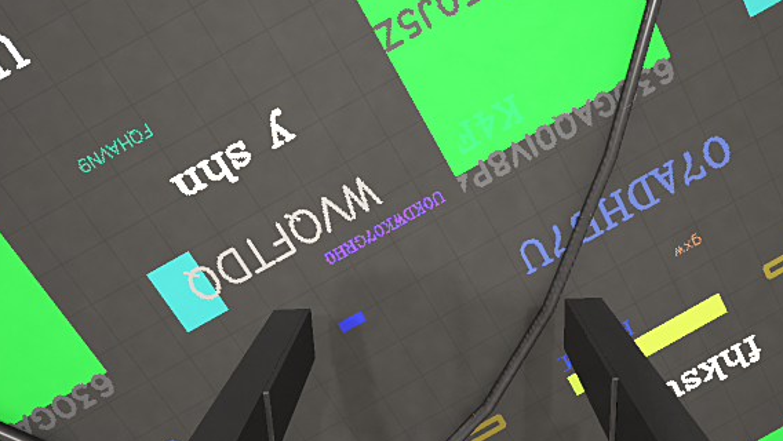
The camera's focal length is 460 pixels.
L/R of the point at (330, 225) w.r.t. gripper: Left.
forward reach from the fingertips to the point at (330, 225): 4 cm.
